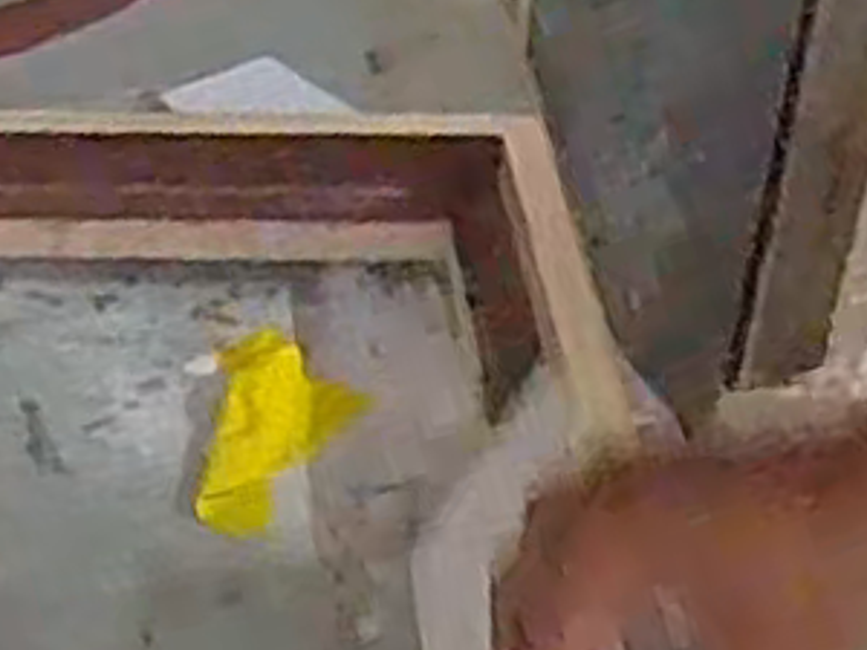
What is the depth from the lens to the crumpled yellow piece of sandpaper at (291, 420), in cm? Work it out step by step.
Edges: (322, 375), (197, 522)
Physical size across the view ≈ 7.6 cm
Size in the image = √((322 - 197)² + (522 - 375)²) = 193 px
Focal length ≈ 1690 px
Depth = focal length · physical size / size in the image = 1690 · 7.6 / 193 = 66.5 cm
